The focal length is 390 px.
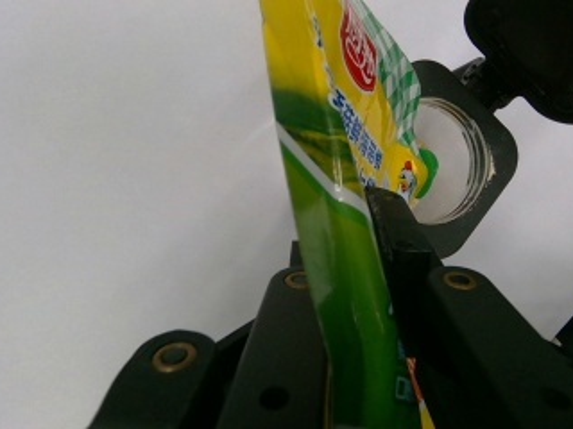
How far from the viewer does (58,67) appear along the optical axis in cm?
22.4

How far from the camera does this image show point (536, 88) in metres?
0.159

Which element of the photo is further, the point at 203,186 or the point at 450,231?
the point at 203,186

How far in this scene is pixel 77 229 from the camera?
23.0 centimetres

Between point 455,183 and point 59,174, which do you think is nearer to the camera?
point 455,183

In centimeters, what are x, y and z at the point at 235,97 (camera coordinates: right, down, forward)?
(-3.0, -7.1, 23.7)

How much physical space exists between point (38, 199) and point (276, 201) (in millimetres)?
133

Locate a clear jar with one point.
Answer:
[450,161]

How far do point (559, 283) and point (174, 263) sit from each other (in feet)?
0.901

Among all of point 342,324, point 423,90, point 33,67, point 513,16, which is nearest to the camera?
point 342,324

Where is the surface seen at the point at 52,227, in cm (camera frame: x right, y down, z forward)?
(-13.1, 0.8, 22.8)

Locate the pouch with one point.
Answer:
[332,115]

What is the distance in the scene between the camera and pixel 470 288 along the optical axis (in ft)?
0.237

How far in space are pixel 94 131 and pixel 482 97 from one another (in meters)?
0.207

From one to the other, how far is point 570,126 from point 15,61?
35.7 centimetres

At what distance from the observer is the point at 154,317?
0.238 meters

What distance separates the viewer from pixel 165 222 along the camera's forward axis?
0.775 feet

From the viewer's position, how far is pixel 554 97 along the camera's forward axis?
0.512 feet

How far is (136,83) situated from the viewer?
0.230 m
